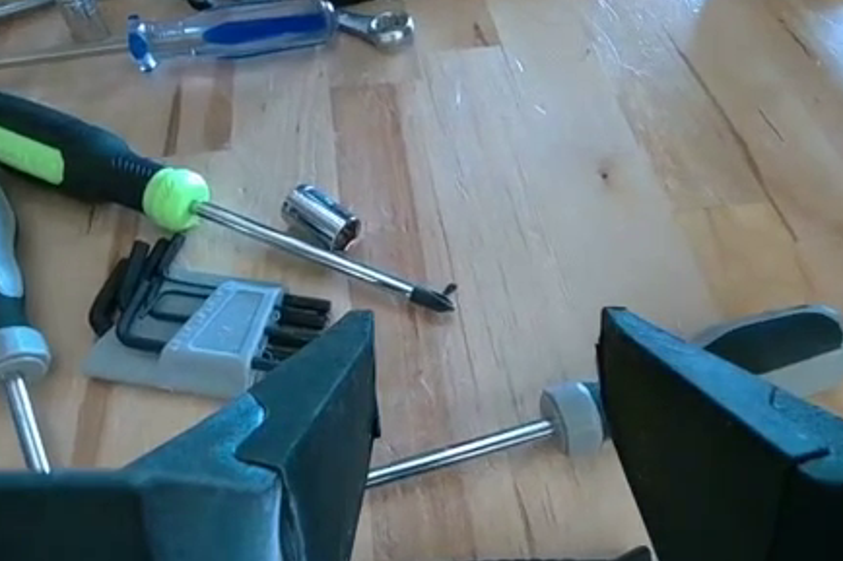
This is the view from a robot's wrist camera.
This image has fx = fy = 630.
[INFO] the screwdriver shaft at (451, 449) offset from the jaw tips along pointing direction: 58 millimetres
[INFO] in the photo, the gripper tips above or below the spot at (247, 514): above
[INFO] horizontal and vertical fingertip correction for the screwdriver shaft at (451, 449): left 5 millimetres; down 73 millimetres
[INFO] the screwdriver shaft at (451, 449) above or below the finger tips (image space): below
